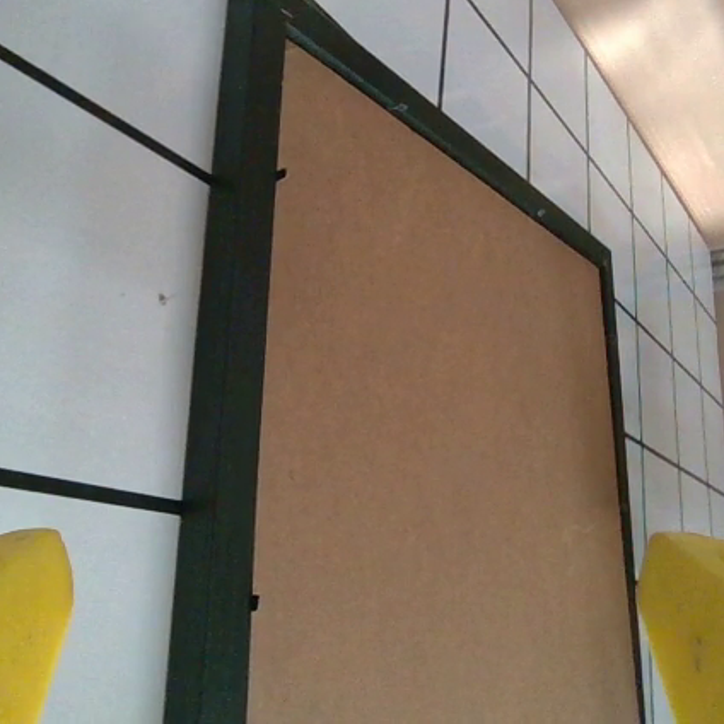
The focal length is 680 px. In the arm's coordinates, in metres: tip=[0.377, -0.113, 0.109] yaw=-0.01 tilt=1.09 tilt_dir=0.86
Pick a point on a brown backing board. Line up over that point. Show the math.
Brown backing board: at (441, 569)
Spot straight below the gripper: (19, 541)
Offset right in the image ≈ 0.171 m
Offset up in the image ≈ -0.015 m
Image right, in the arm's axes = (cos(yaw), sin(yaw)) = (cos(-0.01), sin(-0.01)) = (1.000, -0.010)
Image up, in the arm's axes = (-sin(yaw), cos(yaw)) = (0.010, 1.000)
Move = offset right × image right + offset up × image up = 0.171 × (1.000, -0.010) + (-0.015) × (0.010, 1.000) = (0.171, -0.017) m
Target = tip + move = (0.377, -0.113) + (0.171, -0.017) = (0.548, -0.130) m
Length of the move = √(0.171² + (-0.017)²) = 0.172 m
Lined up before moving (within 0.02 m)? 0.172 ≥ 0.02, so no
